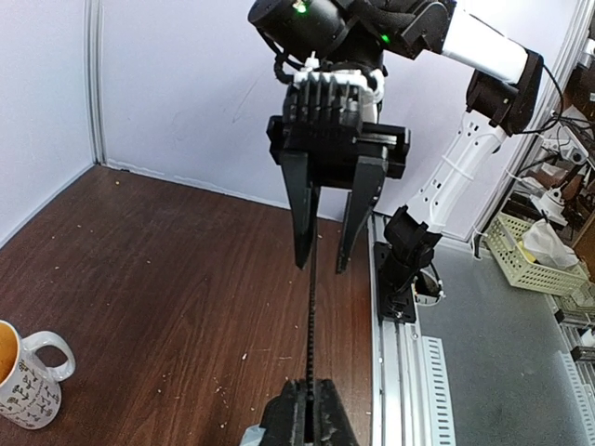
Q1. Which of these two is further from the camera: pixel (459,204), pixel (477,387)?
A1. pixel (459,204)

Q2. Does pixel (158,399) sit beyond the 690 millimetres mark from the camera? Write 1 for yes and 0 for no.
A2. 0

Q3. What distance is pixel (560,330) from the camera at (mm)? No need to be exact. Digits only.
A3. 545

